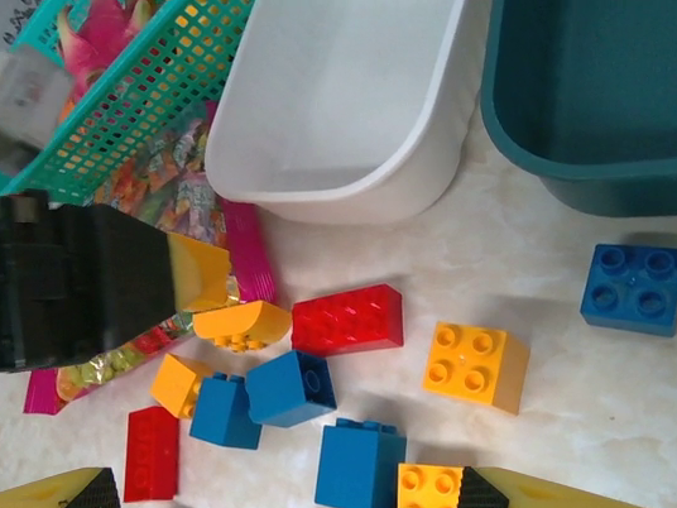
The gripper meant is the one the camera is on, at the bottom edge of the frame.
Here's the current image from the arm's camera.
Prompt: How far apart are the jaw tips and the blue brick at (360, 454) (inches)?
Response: 6.0 inches

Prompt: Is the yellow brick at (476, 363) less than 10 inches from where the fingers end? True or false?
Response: true

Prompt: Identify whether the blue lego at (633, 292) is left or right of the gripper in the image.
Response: right

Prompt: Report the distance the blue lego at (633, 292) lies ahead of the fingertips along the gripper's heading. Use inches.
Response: 4.3 inches

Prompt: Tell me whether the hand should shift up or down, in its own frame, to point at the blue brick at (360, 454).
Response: down

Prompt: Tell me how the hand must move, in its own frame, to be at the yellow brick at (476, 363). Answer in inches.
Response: 3.1 inches right, 1.6 inches down, 4.2 inches forward

